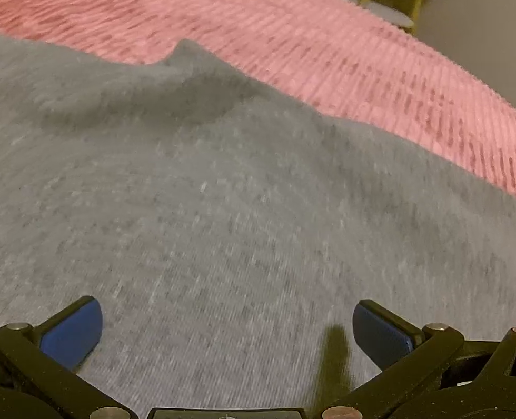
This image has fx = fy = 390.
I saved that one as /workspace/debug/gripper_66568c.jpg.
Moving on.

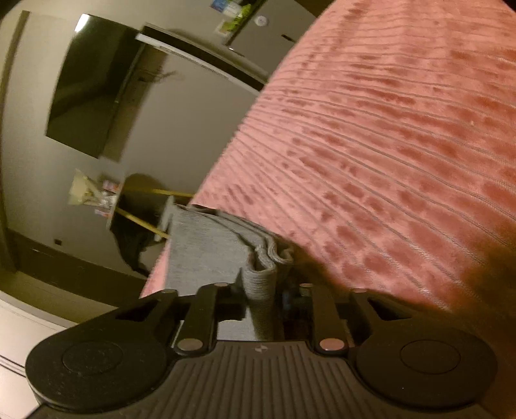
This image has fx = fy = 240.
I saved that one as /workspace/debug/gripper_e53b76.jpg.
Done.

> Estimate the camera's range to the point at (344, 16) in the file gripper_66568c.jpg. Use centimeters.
Estimated at 49.4 centimetres.
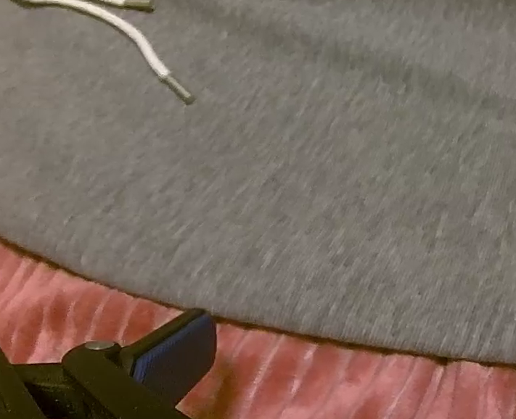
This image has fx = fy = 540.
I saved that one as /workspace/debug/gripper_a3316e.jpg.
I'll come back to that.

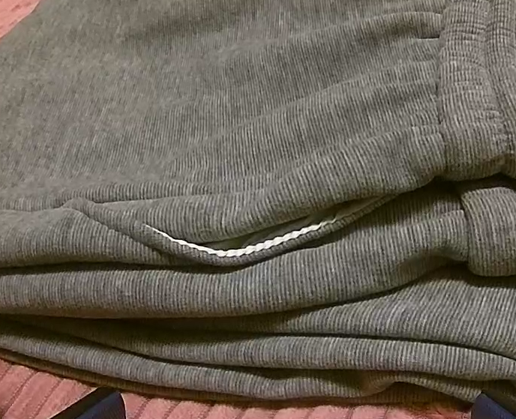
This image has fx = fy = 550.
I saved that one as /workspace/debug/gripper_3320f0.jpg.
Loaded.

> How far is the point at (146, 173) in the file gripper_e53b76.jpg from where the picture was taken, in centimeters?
181.4 centimetres, roughly.
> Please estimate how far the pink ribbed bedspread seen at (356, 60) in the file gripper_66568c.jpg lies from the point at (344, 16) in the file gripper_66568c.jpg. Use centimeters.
Around 14.7 centimetres.
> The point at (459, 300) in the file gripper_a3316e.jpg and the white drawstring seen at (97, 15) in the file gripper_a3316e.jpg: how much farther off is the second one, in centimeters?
12.5 centimetres, approximately.
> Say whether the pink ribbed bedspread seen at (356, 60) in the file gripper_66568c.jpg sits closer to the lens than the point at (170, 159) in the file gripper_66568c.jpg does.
no
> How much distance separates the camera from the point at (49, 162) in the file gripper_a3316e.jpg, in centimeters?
It's about 23.6 centimetres away.
